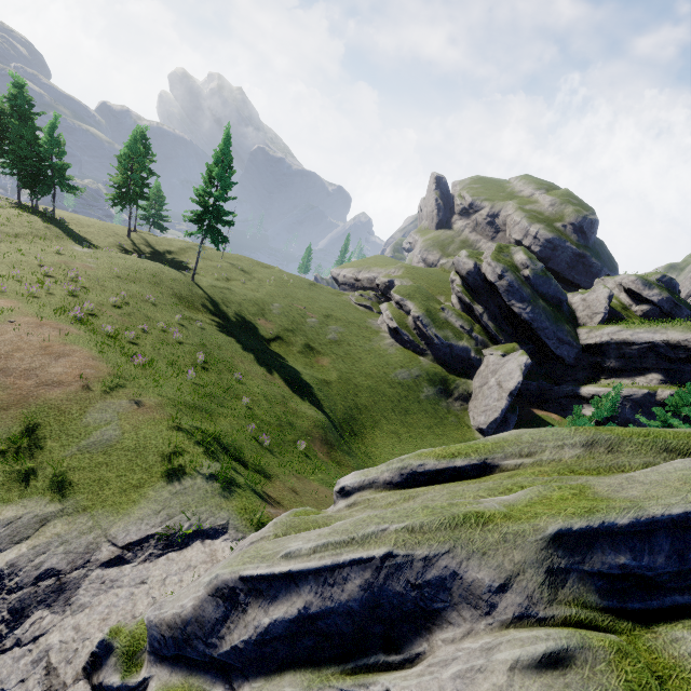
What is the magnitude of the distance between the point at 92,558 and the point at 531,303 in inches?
1644

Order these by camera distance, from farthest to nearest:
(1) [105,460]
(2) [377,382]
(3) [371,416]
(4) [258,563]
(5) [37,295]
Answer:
(2) [377,382] → (3) [371,416] → (5) [37,295] → (1) [105,460] → (4) [258,563]

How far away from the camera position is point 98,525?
395 inches

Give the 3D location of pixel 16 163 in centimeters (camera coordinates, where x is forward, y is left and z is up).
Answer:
(3681, 3503, 1938)

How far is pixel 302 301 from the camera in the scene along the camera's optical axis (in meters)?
46.3

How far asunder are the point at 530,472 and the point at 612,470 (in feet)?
4.02

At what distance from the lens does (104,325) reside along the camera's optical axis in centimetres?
2058

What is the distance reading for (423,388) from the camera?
3769 centimetres

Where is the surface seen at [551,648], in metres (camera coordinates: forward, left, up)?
(3.70, -2.20, -3.24)

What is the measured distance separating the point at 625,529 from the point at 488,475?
236cm

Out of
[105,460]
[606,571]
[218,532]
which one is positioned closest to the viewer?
[606,571]

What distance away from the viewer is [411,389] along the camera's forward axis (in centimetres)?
3703

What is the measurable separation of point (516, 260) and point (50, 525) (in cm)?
4542

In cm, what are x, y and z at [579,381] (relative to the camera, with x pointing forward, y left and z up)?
(3794, -2567, -397)

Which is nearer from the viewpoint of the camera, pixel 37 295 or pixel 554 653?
pixel 554 653

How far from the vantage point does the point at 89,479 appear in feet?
36.5

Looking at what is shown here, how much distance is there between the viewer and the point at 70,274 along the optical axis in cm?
2564

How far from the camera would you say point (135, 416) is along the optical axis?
13.6 metres

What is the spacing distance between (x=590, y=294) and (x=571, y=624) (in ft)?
154

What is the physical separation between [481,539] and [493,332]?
4142 centimetres

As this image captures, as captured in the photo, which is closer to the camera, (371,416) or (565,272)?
(371,416)

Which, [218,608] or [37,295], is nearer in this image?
[218,608]

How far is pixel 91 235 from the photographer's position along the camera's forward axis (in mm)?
42219
